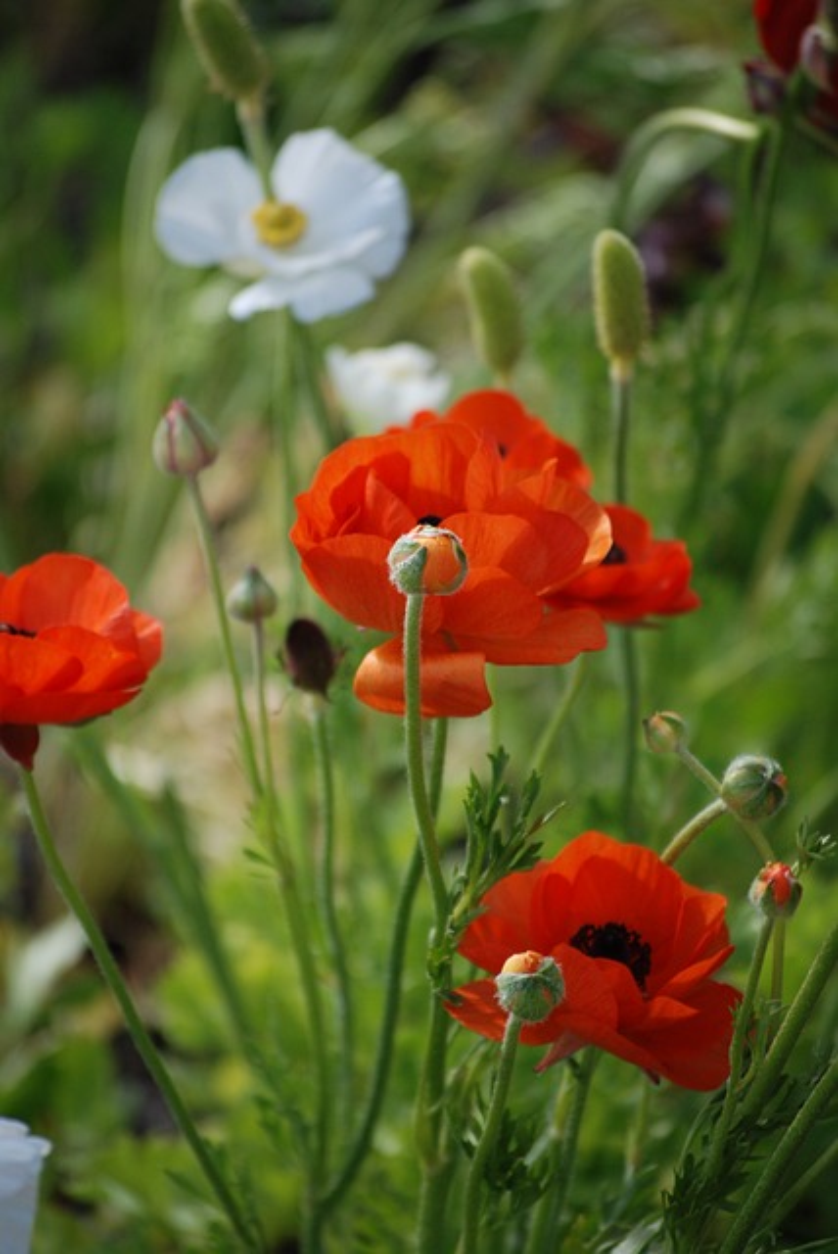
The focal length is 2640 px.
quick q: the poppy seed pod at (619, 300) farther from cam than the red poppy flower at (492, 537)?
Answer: Yes
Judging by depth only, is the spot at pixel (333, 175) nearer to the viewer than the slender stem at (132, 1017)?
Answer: No
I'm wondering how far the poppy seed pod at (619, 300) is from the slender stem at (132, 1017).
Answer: It comes to 212 millimetres.
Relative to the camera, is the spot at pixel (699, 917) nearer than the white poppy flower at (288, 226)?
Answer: Yes
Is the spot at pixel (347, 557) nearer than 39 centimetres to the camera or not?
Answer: No
